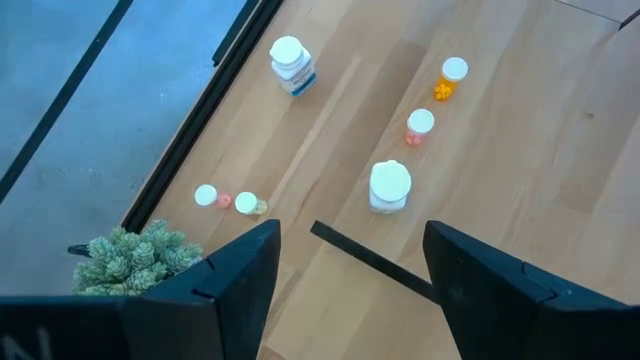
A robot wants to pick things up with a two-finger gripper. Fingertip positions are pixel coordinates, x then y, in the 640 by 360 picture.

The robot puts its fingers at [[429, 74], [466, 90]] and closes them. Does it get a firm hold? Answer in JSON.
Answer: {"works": true}

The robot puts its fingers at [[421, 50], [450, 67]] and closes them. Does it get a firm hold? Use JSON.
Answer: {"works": false, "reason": "finger_hits_object"}

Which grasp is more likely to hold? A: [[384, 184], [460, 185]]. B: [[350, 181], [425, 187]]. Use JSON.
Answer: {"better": "B", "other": "finger_hits_object"}

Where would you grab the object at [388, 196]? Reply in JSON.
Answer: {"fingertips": [[359, 187], [415, 188]]}

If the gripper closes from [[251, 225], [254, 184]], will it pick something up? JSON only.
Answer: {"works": true}

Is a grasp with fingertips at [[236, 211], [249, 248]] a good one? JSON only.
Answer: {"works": false, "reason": "slips"}

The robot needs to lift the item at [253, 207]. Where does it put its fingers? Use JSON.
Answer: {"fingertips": [[247, 222], [259, 189]]}

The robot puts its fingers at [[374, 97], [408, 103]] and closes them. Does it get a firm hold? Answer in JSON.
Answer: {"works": false, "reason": "misses"}

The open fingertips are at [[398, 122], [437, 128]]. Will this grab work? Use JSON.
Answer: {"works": true}

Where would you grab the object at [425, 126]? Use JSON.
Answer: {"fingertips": [[398, 122], [435, 138]]}

